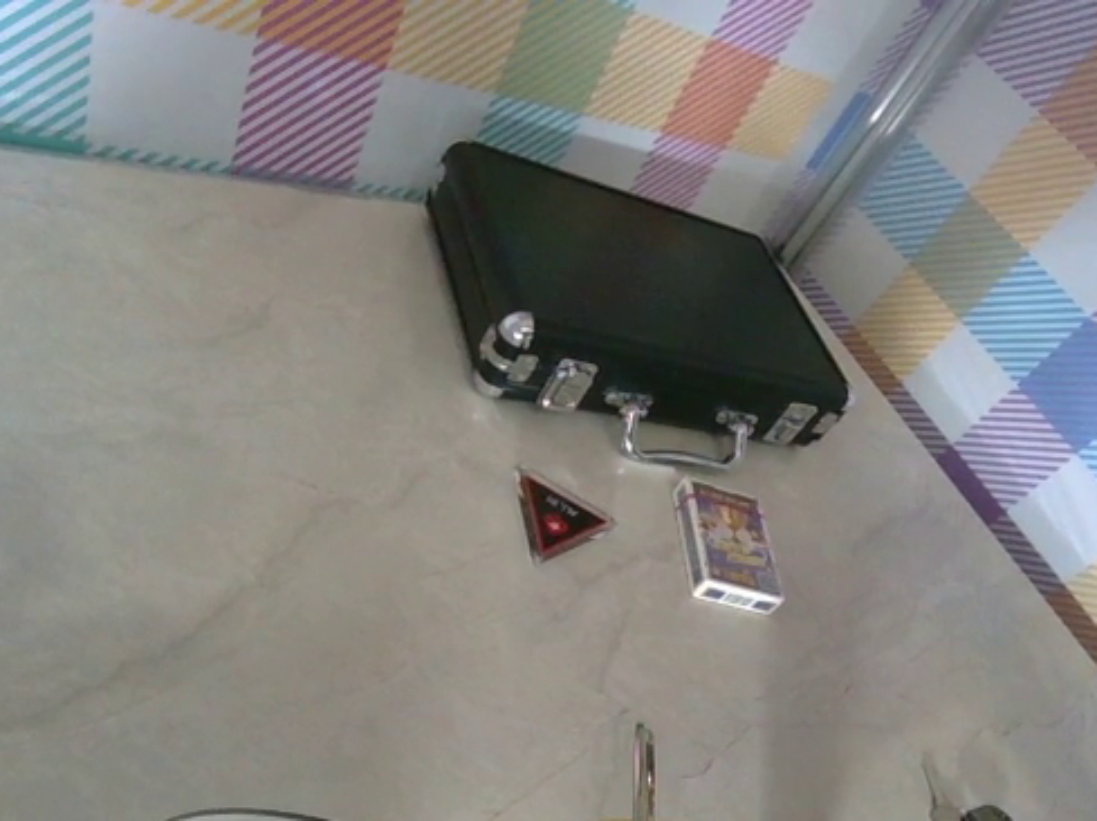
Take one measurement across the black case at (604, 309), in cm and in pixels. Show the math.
True size: about 31.3 cm
Edge pixels: (442, 256), (849, 391)
Size in the image = sqrt((849 - 442)^2 + (391 - 256)^2) = 429 px
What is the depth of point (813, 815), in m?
0.48
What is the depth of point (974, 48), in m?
0.84
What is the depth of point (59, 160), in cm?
50.5
